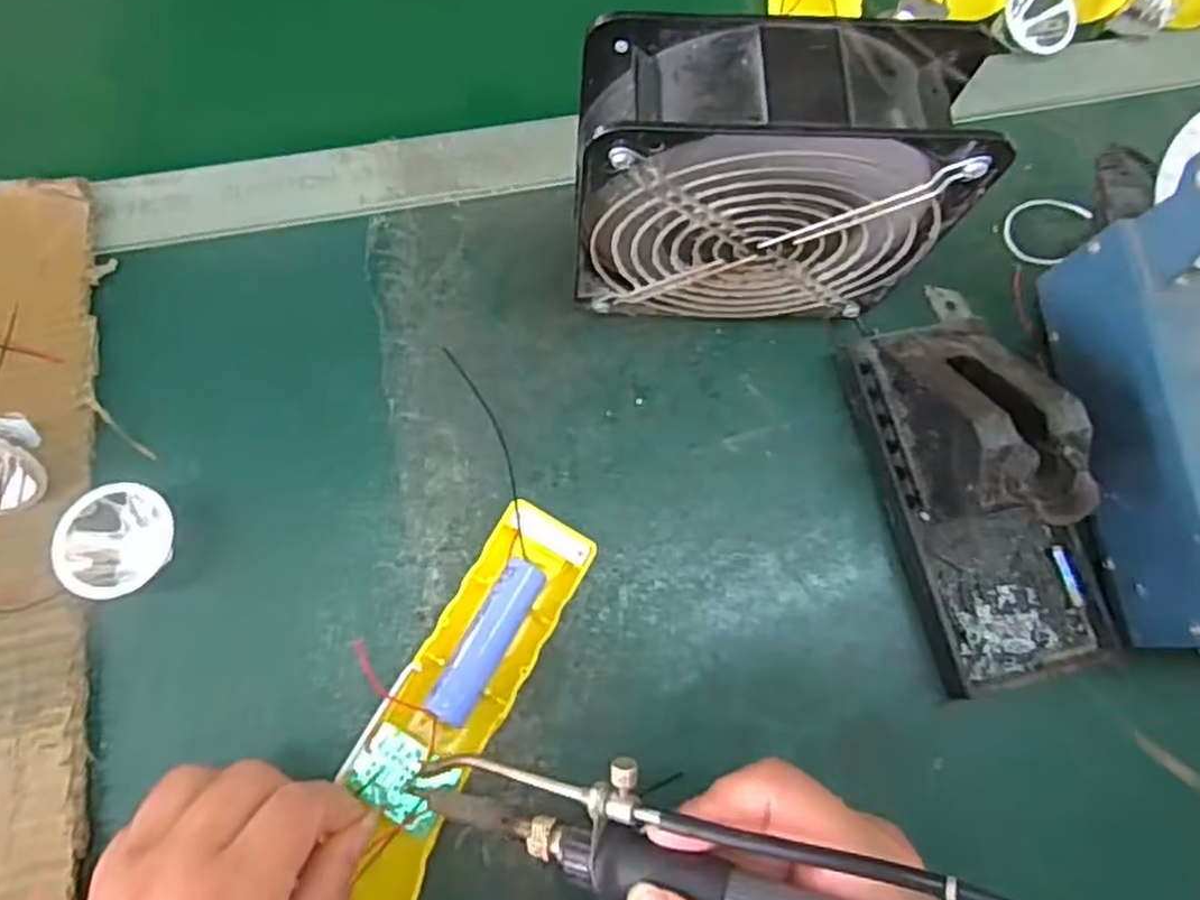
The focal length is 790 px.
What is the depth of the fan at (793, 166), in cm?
33.7
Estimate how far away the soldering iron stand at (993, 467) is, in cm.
34.2
